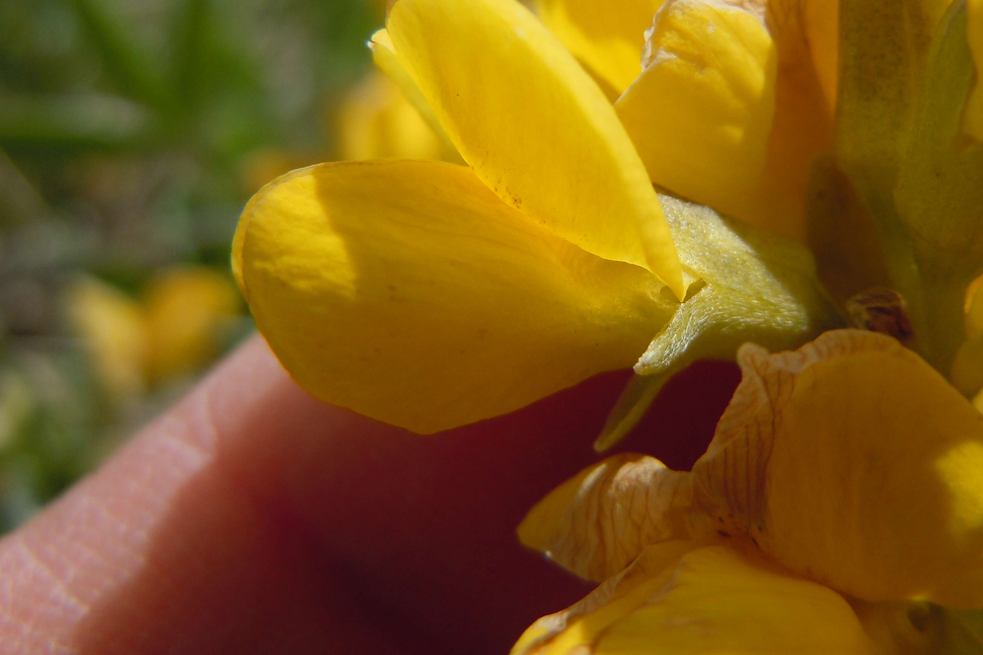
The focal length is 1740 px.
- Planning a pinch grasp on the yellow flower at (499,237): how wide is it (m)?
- 0.010 metres.
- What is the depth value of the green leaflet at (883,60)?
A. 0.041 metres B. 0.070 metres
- A
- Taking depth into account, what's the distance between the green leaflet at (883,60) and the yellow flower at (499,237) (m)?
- 0.010 metres.
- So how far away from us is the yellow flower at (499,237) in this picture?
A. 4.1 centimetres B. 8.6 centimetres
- A
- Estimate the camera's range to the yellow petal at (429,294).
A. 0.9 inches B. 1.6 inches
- B
